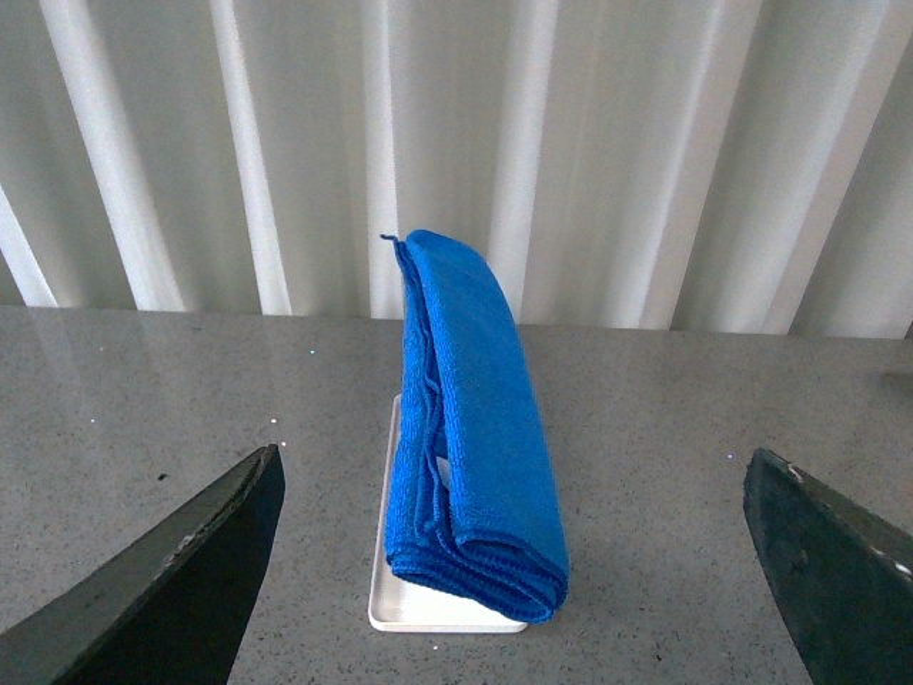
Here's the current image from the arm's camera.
Is the gripper going to be short of the towel at (478, 414) even after moving 9 cm in the direction it points?
=> yes
Camera distance of the white stand at (393, 601)? Give it in cm. Roughly is fine.
=> 38 cm
Up or down in my own frame, to aim at the white stand at (393, 601)?
=> down
Need to know: does aligning with the white stand at (393, 601) require a leftward move of the jaws?
=> yes
